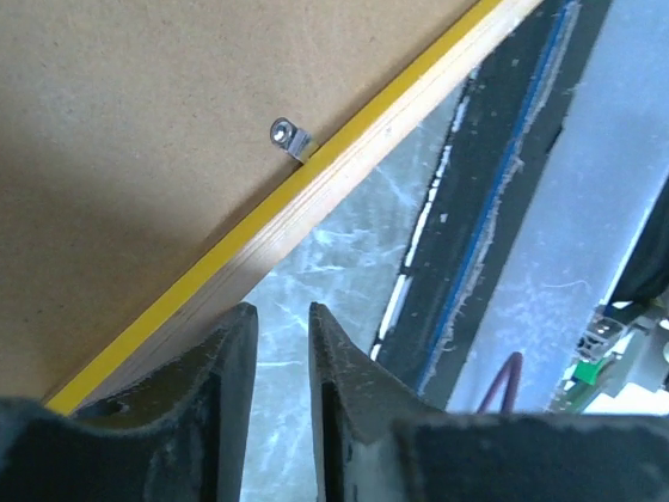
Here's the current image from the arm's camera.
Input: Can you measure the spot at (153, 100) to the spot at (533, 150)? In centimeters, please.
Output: 23.4 centimeters
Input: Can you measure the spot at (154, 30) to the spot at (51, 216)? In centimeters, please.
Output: 4.5 centimeters
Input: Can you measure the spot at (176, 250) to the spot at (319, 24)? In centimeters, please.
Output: 7.1 centimeters
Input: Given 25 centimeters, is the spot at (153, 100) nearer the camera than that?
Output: Yes
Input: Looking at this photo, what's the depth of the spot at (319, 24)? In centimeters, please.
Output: 13.6 centimeters
